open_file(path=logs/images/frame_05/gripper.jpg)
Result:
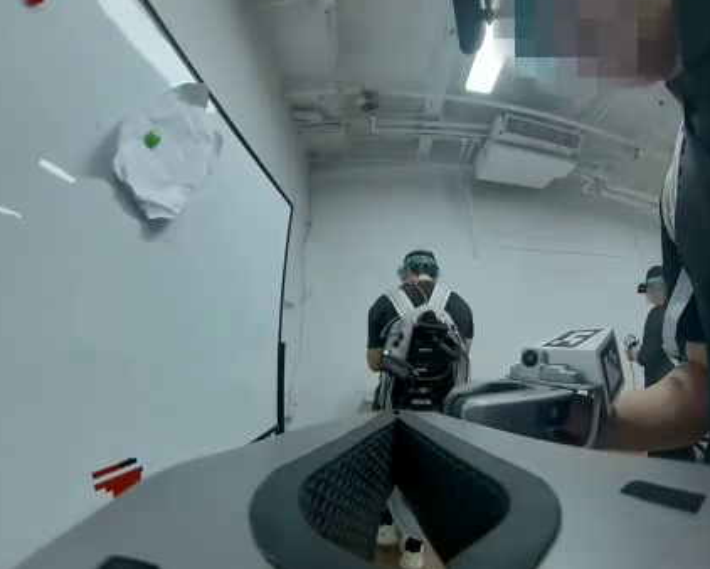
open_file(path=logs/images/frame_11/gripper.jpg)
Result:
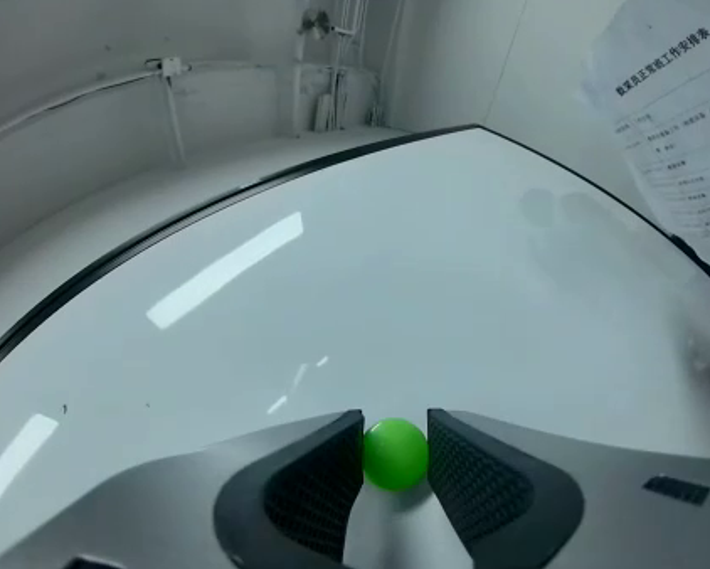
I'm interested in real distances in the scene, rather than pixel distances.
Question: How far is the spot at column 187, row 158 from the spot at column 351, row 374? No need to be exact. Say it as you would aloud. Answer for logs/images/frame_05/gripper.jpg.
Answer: eight feet

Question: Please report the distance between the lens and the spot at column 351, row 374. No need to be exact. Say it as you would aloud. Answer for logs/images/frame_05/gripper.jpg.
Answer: eight feet

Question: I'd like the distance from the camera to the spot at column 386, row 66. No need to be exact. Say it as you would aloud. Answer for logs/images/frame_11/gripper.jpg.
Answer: seven feet

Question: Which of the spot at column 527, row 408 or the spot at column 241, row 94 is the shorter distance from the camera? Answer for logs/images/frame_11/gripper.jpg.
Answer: the spot at column 527, row 408

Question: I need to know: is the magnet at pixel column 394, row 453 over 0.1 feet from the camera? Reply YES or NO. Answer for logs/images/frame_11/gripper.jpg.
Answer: YES

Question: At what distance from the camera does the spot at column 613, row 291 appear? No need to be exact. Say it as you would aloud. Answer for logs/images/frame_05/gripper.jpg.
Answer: eight feet

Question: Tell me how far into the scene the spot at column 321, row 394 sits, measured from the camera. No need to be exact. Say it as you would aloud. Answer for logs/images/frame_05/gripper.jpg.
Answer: eight feet

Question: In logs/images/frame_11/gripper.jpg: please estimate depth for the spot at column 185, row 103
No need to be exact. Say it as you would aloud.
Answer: four feet

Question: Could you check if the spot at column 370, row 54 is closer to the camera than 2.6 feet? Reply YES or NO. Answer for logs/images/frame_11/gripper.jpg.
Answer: NO

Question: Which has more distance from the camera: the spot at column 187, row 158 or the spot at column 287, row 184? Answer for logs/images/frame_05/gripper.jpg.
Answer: the spot at column 287, row 184

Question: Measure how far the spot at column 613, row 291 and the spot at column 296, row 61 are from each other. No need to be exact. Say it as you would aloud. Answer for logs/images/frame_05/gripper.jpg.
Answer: fifteen feet

